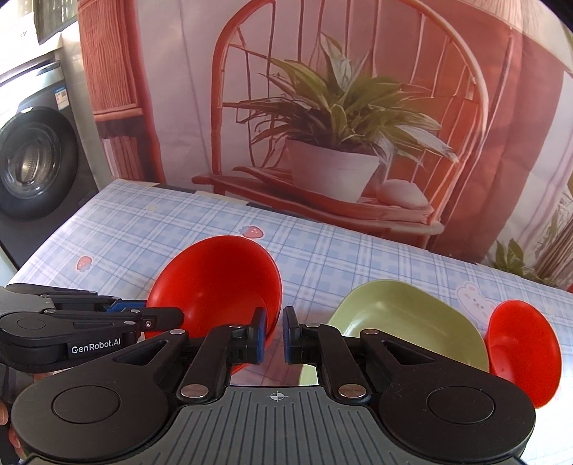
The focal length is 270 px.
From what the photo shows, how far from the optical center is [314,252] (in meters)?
0.311

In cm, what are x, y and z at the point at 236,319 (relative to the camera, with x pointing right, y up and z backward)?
(-2.8, -5.0, -18.7)

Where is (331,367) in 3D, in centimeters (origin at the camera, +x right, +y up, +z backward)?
(1.5, -3.2, -6.7)

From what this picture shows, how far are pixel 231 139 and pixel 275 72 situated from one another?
5.54 inches

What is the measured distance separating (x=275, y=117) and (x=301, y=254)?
21.3 centimetres

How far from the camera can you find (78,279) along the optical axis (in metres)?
0.270

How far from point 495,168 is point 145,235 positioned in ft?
1.722

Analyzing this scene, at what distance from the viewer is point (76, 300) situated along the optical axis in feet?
0.524

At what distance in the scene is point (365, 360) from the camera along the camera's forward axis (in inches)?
3.08

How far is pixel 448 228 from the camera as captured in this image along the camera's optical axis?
405 millimetres

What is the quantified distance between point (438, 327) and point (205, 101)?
1.444 feet

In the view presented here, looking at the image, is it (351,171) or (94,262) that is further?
(351,171)

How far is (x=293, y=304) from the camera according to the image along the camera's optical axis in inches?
10.22

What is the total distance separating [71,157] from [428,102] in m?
1.328

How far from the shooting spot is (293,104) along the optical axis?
0.341m

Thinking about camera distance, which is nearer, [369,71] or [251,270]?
[251,270]

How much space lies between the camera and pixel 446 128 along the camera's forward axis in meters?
0.289

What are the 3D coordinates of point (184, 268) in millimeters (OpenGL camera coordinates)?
(-67, -14, -193)

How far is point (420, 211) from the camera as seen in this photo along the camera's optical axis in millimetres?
399

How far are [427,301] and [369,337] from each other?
0.155 meters

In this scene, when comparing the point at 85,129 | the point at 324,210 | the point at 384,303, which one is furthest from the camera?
the point at 85,129

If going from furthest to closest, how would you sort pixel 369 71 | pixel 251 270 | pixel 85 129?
pixel 85 129, pixel 369 71, pixel 251 270

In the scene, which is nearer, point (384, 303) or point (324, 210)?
point (384, 303)
